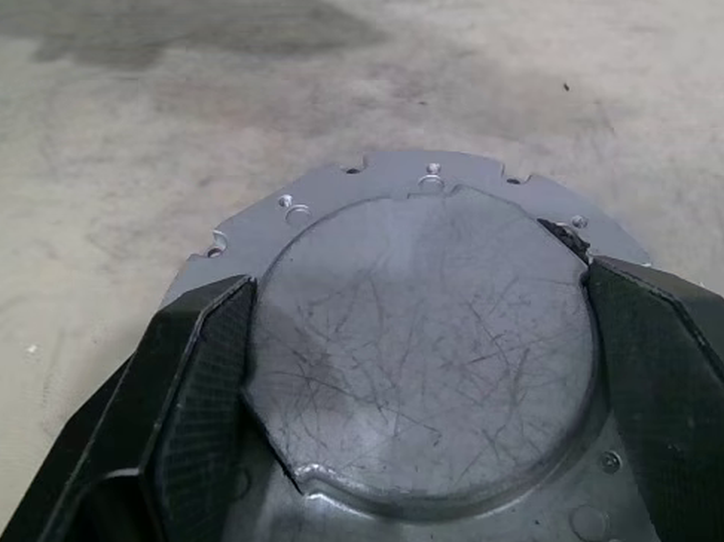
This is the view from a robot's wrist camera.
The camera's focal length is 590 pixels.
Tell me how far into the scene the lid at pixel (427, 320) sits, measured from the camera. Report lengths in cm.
roughly 9.7 centimetres
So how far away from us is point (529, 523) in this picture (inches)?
roughly 3.2 inches
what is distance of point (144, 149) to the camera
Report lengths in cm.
roughly 15.7 centimetres
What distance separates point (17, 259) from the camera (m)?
roughly 0.137 metres
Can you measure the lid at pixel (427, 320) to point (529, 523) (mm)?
roughly 33 millimetres
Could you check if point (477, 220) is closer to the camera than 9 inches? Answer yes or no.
yes
